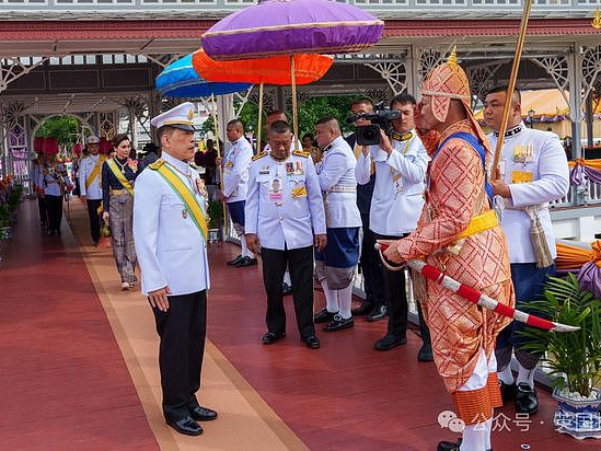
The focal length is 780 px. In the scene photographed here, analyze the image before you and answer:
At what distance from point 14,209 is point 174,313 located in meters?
16.2

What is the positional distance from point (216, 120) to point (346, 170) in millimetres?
5183

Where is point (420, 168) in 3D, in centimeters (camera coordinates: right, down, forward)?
(84, -40, 545)

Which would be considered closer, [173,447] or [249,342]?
[173,447]

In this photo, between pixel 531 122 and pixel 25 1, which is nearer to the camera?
pixel 25 1

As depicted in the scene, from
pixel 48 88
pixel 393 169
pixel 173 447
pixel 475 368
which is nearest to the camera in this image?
pixel 475 368

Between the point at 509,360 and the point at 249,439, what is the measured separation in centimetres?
162

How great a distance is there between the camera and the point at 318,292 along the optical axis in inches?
323

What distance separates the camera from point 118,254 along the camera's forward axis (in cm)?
902

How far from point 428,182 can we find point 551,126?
110 feet

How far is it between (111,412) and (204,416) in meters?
0.69

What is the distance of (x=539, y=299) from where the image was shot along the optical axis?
4.50 meters

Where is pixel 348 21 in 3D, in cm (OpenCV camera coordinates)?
(38, -162, 619)

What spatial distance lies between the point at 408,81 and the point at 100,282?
756 centimetres

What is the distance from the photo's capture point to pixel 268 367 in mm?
5659

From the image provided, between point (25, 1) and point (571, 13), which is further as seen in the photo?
point (571, 13)

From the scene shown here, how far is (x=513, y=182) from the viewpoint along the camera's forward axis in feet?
14.7

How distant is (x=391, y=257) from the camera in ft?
12.0

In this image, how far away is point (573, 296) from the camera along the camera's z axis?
429cm

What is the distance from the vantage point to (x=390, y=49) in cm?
1469

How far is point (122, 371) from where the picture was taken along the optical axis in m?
5.79

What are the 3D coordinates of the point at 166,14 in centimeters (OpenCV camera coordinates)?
(-198, -312, 1155)

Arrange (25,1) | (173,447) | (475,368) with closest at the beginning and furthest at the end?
(475,368) → (173,447) → (25,1)
